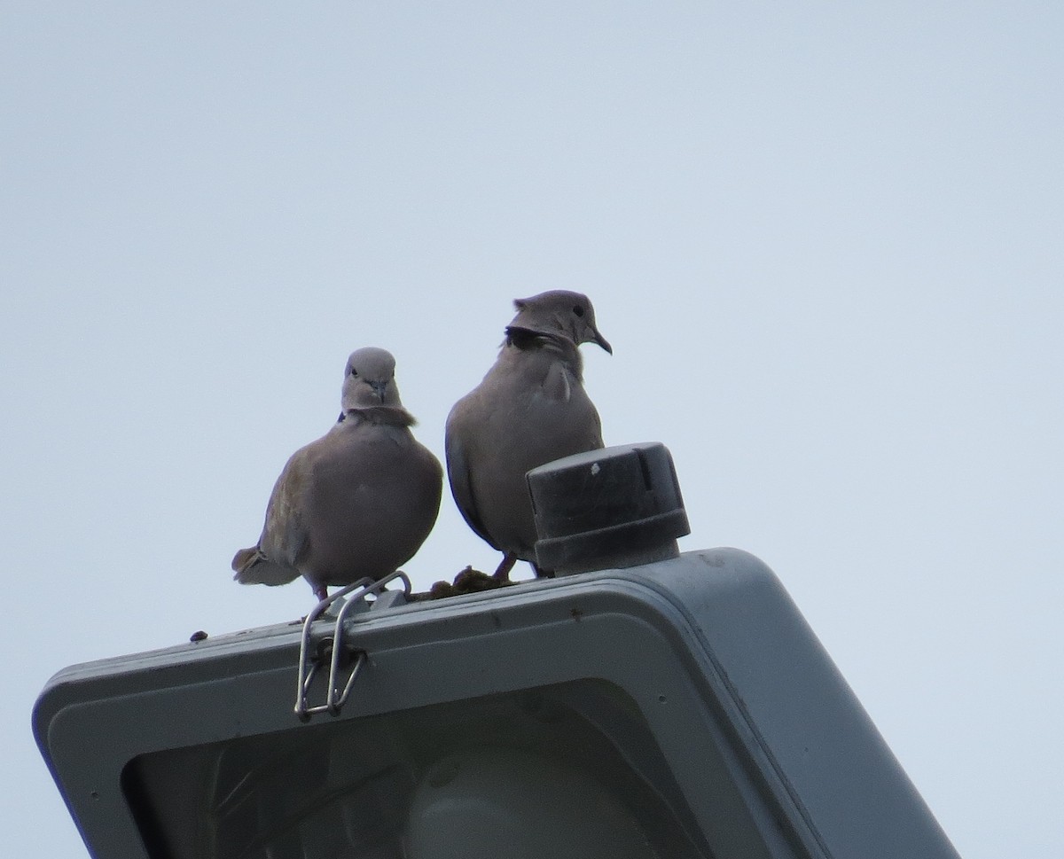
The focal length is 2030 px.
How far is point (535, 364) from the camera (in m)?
1.607
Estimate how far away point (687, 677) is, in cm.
110.8
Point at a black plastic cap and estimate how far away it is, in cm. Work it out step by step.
Location: (607, 510)
Opposite edges: (535, 524), (677, 492)
Apparent size = sqrt((677 - 535)^2 + (524 - 492)^2) = 146 px
Real size ≈ 8.6 cm
Depth = focal length * real size / apparent size = 2030 * 8.6 / 146 = 119.6 cm
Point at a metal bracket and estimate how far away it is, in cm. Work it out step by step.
Location: (335, 649)
Opposite edges: (301, 721), (368, 578)
Apparent size = sqrt((368 - 301)^2 + (721 - 578)^2) = 158 px
Real size ≈ 8.9 cm
Depth = focal length * real size / apparent size = 2030 * 8.9 / 158 = 114.3 cm
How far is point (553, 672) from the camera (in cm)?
112.7
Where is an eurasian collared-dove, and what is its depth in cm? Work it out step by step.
Location: (522, 421)
Opposite edges: (495, 576), (567, 292)
Apparent size = sqrt((567 - 495)^2 + (576 - 292)^2) = 293 px
Real size ≈ 23.0 cm
Depth = focal length * real size / apparent size = 2030 * 23.0 / 293 = 159.4 cm
